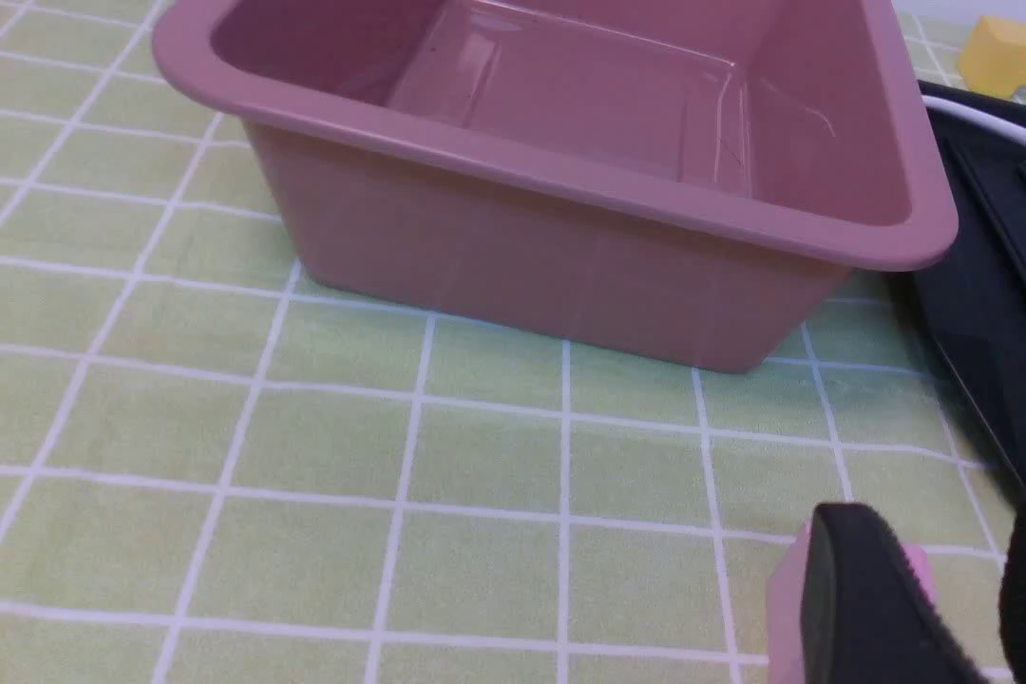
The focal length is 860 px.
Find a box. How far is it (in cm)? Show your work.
Location: (531, 248)
Opposite edges: (269, 186), (948, 186)
Span in pixels = 948 - 269 = 679 px
Actual span: about 20.2 cm
Distance = focal length * actual span / span in pixels = 860 * 20.2 / 679 = 25.6 cm
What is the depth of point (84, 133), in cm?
32.3
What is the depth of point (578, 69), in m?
0.438
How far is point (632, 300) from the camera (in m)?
0.274
